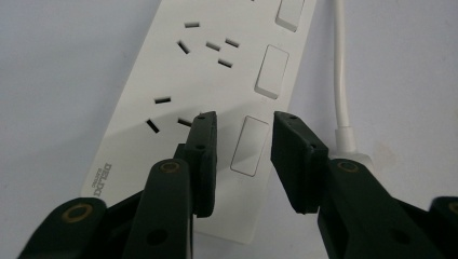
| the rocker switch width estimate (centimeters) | 1.3 |
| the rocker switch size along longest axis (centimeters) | 2.8 |
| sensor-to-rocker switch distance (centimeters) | 12.3 |
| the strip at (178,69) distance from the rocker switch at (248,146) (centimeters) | 5.4 |
